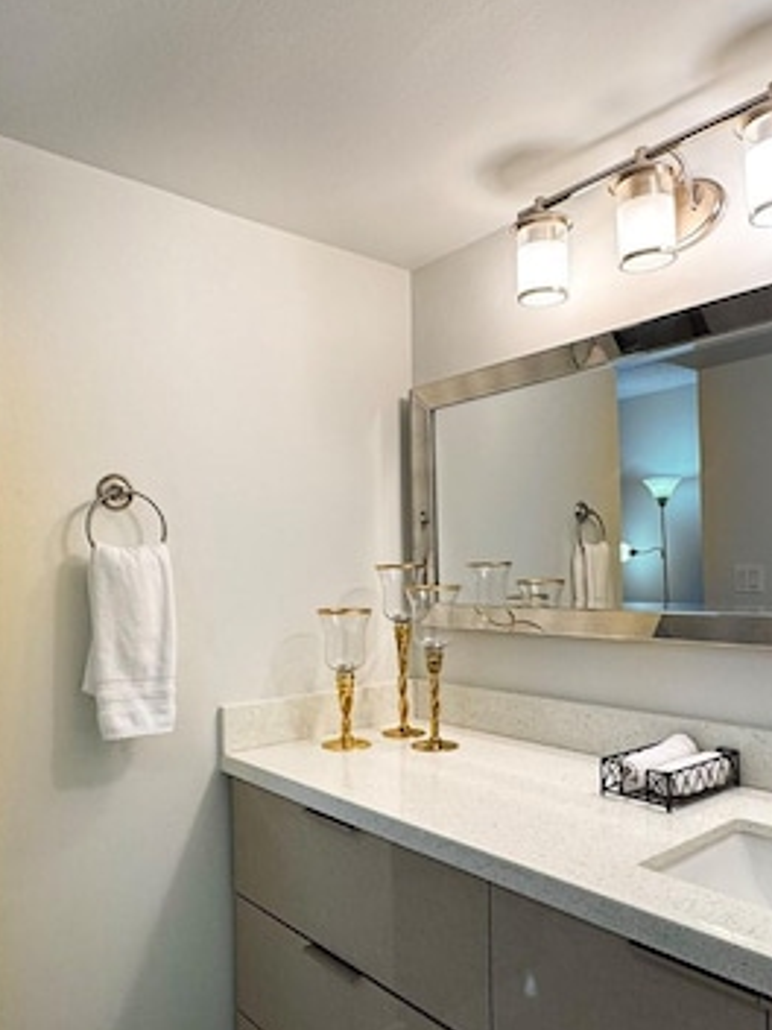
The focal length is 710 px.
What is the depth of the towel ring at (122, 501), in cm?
147.6
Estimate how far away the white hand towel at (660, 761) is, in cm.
132.9
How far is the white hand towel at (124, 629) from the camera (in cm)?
142.2
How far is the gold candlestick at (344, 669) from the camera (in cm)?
182.5
